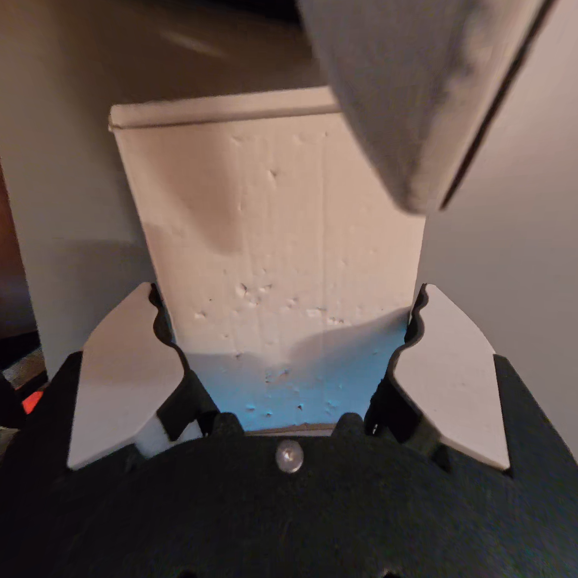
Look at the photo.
How far away from the viewer does the spot at (299,421) sit in mm? 135
Tell me how far into the scene the spot at (209,438) sits, measured from the camera. Give it in mm. 53
How far away does the spot at (207,511) sit from the point where this was shot in mm? 42
What's the depth of the spot at (574,414) in this frame in mm? 205
In this picture, how far from the camera is the spot at (287,396) in mm? 125
what is distance between the spot at (299,421) and the spot at (207,511)
Give it in mm. 101
